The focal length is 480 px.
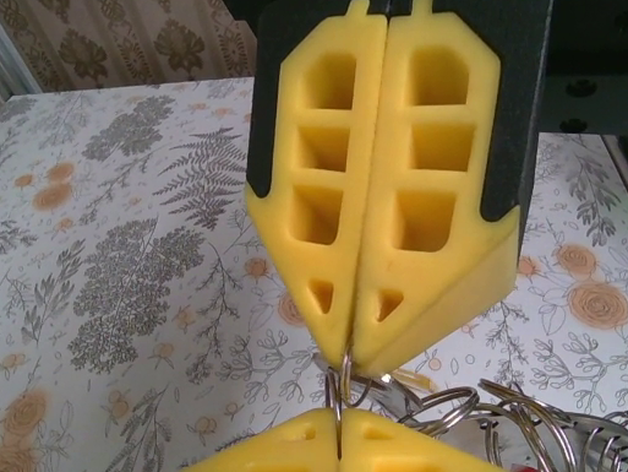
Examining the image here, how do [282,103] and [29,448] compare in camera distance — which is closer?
[282,103]

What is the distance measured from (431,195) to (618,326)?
0.292 meters

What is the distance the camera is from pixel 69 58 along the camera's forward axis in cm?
68.2

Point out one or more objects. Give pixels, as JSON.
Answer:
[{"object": "large round metal keyring", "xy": [507, 417]}]

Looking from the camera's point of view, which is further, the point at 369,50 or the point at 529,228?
the point at 529,228

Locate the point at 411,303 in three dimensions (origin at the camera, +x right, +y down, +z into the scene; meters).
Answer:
(0.016, 0.011, 0.078)

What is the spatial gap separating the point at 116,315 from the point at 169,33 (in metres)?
0.423

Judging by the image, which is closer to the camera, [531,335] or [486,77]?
[486,77]

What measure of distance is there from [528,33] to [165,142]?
0.502 m

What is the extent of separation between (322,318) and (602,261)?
1.070 ft

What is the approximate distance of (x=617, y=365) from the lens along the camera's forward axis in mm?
282

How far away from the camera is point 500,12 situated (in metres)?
0.075

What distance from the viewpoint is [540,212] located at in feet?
1.241

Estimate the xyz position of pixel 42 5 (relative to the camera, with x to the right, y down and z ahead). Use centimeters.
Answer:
(-34.9, -29.5, 63.2)

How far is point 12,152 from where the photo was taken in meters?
0.563

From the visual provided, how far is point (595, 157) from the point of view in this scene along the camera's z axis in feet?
1.358

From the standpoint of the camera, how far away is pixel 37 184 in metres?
0.511

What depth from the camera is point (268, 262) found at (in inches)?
15.12
